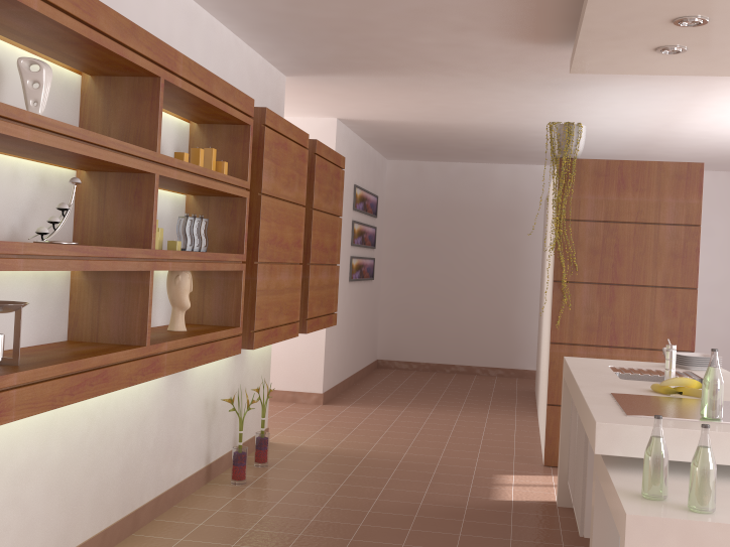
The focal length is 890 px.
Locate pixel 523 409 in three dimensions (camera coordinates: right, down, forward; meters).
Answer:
(1.44, 1.23, 8.09)

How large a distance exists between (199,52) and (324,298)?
6.61ft

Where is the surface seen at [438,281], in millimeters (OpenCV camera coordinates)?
(870, 95, 10620)

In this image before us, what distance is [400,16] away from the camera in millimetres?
4447

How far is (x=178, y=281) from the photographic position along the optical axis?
377 cm

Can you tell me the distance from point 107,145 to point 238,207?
1435 millimetres

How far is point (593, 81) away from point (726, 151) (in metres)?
3.44

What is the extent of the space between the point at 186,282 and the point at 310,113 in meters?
4.06

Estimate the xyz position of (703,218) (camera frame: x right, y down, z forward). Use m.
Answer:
(3.85, -0.63, 10.09)

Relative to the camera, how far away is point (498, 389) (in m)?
9.36

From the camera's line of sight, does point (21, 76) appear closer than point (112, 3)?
Yes

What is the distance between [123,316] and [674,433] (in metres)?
1.88

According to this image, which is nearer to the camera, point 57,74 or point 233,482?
point 57,74

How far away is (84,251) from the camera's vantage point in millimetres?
2661

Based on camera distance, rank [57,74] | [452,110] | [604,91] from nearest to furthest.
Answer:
[57,74] < [604,91] < [452,110]

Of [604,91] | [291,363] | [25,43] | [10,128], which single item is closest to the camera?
[10,128]

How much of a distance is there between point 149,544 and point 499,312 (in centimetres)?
711

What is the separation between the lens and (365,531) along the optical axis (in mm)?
4209

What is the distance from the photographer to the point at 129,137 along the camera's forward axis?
3159 millimetres

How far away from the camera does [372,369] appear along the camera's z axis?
10.4m

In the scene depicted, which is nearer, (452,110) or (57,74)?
(57,74)

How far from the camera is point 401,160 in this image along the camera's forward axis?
35.1 ft

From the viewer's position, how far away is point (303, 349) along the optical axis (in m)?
7.82
